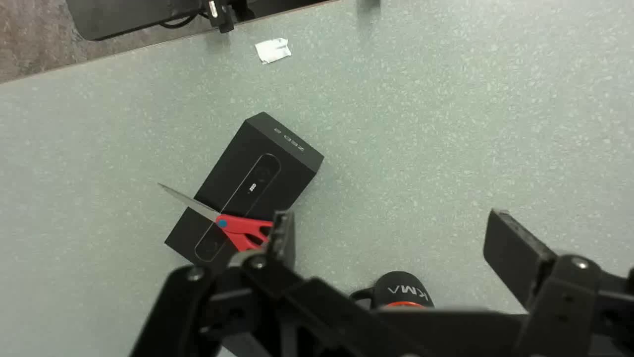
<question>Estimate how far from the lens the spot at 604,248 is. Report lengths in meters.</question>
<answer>~0.471 meters</answer>
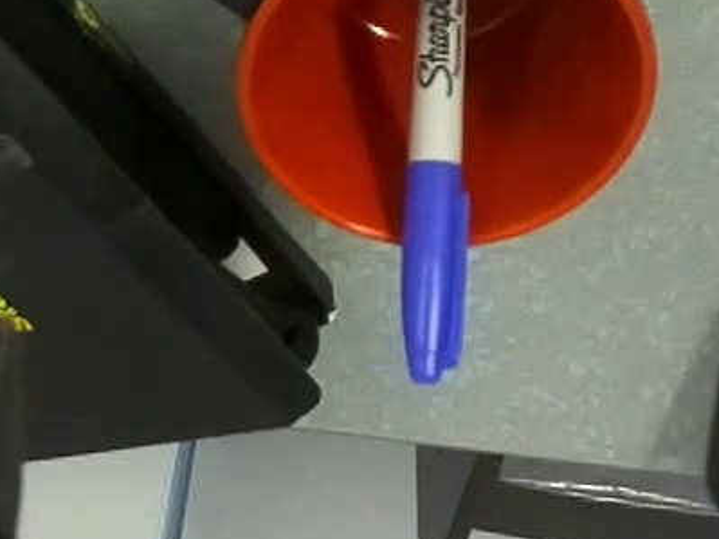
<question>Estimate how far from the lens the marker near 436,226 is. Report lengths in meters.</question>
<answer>~0.314 meters</answer>
